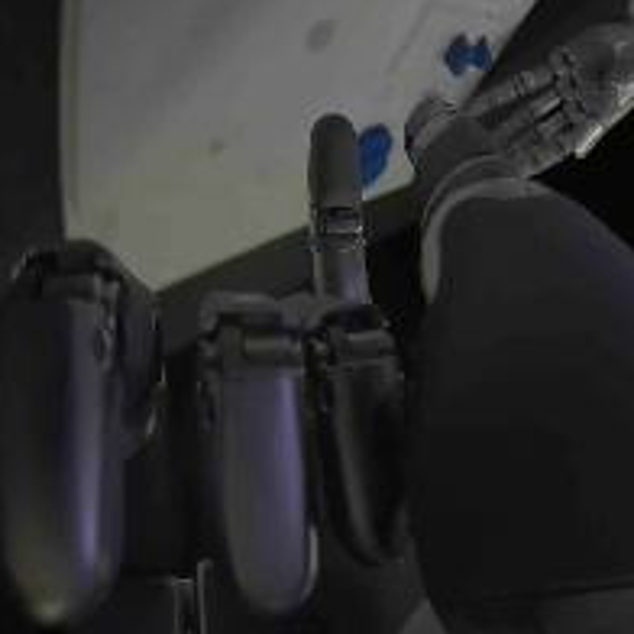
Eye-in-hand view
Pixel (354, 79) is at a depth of 27.0 cm.
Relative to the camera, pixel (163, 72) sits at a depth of 17.2 cm.
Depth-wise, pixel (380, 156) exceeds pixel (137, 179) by 15.0 cm.
